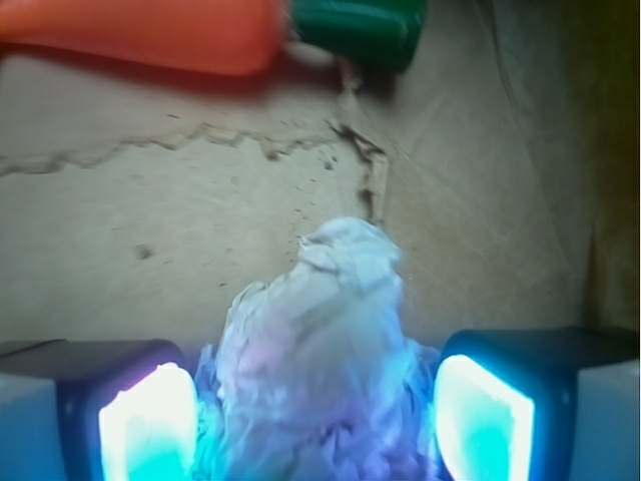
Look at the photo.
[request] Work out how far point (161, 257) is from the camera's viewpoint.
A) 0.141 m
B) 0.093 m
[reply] B
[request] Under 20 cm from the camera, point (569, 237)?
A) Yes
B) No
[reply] A
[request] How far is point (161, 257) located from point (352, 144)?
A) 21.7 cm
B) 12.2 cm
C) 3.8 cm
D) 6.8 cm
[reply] D
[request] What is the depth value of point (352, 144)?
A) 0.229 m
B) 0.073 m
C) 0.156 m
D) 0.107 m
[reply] D
